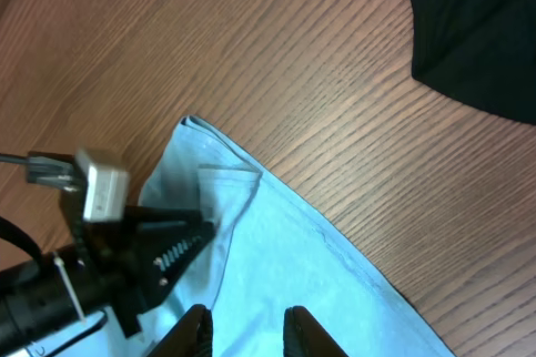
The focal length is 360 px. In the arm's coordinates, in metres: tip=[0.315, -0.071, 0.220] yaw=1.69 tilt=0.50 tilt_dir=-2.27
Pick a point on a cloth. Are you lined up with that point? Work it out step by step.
Cloth: pixel (280, 262)
Going straight down, the gripper lands at: (341, 216)
Gap right in the picture ≈ -0.053 m
Gap up in the picture ≈ -0.045 m
Picture right, in the arm's axes = (cos(yaw), sin(yaw)) = (cos(1.69), sin(1.69)) = (-0.119, 0.993)
Picture up, in the arm's axes = (-sin(yaw), cos(yaw)) = (-0.993, -0.119)
Move = gap right × picture right + gap up × picture up = -0.053 × (-0.119, 0.993) + (-0.045) × (-0.993, -0.119) = (0.051, -0.047) m
New position = tip + move = (0.315, -0.071) + (0.051, -0.047) = (0.366, -0.118) m
Length of the move = √(0.051² + (-0.047)²) = 0.069 m
Lined up (within 0.02 m)? 0.069 ≥ 0.02, so no
